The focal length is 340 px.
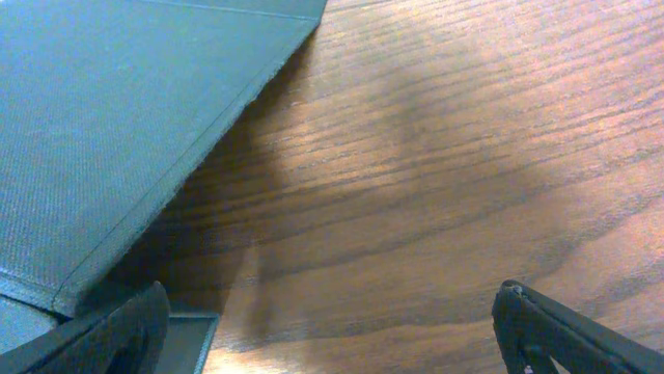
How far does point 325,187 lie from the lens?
16.3 cm

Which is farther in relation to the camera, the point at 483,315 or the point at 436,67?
the point at 436,67

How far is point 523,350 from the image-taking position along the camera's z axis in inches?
3.29

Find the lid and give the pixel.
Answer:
(114, 125)

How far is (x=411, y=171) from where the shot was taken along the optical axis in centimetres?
16.2

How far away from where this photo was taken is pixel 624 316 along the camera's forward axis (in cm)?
13.1

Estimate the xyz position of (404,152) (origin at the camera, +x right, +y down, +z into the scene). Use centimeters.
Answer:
(3.7, -1.6, 16.6)

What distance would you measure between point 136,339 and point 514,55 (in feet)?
0.678

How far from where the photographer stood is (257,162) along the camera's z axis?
0.566 ft

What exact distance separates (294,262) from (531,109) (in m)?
0.139

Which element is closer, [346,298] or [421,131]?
[346,298]

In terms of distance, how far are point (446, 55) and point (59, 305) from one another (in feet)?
0.633

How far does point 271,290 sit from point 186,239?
49 mm

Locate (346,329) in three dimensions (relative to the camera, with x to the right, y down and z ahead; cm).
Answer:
(0.7, 6.0, 13.9)

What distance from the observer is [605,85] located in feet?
0.551

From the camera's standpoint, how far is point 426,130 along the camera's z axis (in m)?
0.169

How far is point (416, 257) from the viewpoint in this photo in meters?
0.147

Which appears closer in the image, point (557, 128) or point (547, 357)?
point (547, 357)
